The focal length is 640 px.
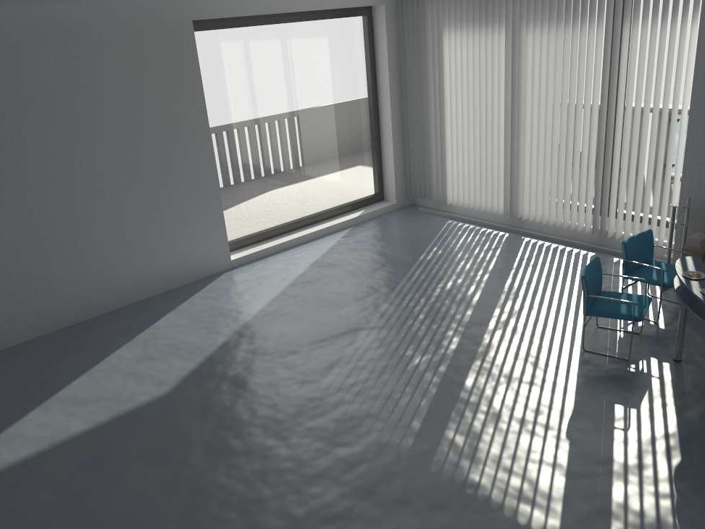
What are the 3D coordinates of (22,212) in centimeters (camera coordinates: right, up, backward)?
(-328, 52, -643)

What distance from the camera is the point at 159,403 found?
17.7 ft

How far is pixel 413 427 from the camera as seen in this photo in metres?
4.82

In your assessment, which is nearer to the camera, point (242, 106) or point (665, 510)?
point (665, 510)

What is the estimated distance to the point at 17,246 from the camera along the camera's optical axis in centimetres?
647

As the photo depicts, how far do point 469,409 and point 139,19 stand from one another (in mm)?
5171

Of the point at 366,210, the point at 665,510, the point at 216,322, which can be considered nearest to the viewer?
the point at 665,510

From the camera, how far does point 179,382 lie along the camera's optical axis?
18.7 ft

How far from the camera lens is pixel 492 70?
8202mm

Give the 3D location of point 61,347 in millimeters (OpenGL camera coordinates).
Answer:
(-2945, -841, -6533)

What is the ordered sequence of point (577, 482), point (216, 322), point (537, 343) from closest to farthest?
point (577, 482) < point (537, 343) < point (216, 322)

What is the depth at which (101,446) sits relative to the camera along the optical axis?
16.1 ft

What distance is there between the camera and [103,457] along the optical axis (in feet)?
15.7

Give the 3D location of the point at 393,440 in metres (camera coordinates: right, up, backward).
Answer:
(0.30, -1.29, -4.69)

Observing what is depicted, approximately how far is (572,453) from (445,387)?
120cm

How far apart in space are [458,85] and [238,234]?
11.8 feet

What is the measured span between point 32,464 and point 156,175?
11.6 feet

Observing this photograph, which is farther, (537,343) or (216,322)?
(216,322)

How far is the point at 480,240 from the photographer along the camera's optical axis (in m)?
8.43

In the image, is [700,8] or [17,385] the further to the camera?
[700,8]

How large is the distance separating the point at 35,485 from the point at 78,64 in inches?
160

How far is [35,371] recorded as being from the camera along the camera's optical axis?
6.11 m

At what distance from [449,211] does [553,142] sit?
219 centimetres
